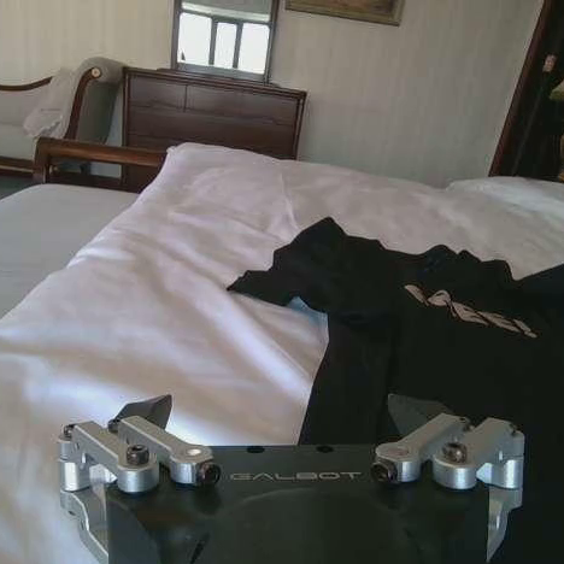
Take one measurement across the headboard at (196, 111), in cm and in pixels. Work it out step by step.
Actual size ≈ 111.4 cm
Edges: (124, 107), (301, 119)
Size in the image = √((301 − 124)² + (119 − 107)²) = 177 px
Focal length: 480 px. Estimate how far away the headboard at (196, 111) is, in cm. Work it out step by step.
Depth = focal length × actual size / size in the image = 480 × 111.4 / 177 = 302.1 cm
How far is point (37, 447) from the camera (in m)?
0.280
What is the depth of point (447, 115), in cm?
346.3
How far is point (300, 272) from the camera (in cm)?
56.8
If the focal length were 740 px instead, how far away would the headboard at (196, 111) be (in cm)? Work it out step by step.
Depth = focal length × actual size / size in the image = 740 × 111.4 / 177 = 465.7 cm
